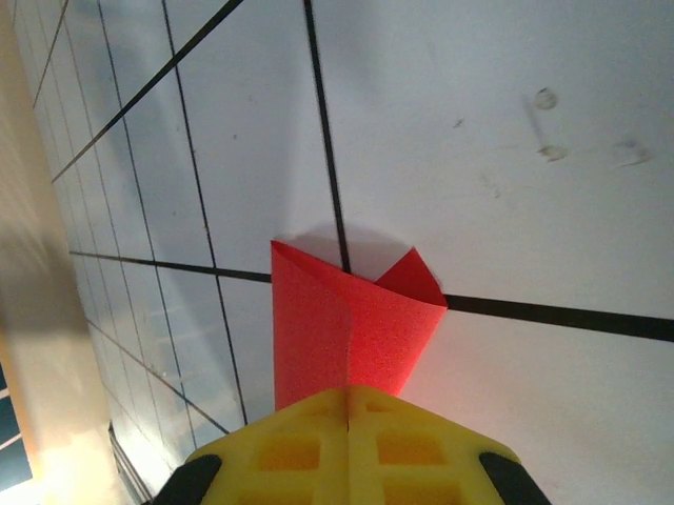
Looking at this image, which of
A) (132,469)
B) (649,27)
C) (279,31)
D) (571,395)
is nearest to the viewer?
(649,27)

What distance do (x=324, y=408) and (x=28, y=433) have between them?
2.490 ft

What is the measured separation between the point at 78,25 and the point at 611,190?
366mm

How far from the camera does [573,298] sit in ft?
0.258

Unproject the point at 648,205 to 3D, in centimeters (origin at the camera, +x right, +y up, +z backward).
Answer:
(5.0, 0.8, -6.7)

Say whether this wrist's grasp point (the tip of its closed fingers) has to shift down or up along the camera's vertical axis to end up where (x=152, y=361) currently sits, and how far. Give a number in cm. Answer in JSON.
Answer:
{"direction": "down", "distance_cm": 5.4}

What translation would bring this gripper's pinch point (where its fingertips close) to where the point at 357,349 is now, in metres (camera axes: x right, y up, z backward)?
(0.004, 0.007, -0.030)

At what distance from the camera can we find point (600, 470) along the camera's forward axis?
8.2 cm

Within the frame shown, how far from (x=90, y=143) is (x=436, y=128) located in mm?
357

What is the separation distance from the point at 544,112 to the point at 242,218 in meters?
0.125

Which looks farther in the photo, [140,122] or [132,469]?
[132,469]

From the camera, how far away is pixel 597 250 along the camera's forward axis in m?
0.074

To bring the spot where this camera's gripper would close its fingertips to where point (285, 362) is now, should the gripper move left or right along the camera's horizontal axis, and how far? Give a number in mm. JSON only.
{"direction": "left", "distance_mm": 22}

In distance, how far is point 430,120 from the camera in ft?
0.309

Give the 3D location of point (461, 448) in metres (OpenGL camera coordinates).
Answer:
(0.019, -0.030, -0.064)

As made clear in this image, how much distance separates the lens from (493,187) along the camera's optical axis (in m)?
0.086

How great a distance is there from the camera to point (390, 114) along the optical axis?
10.2 centimetres

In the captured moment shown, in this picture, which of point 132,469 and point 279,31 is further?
point 132,469

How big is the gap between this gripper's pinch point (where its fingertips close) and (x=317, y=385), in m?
0.053

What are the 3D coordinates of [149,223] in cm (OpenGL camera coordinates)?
(-12.4, 2.2, -27.4)

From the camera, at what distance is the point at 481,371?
0.323 feet

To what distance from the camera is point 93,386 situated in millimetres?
681

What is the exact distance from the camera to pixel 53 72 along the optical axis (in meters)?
0.408

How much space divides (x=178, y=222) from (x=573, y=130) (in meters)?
0.205

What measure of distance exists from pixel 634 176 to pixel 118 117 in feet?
0.976

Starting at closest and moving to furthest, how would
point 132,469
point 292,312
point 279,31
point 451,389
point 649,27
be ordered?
point 649,27, point 451,389, point 279,31, point 292,312, point 132,469

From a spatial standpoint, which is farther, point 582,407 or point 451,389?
point 451,389
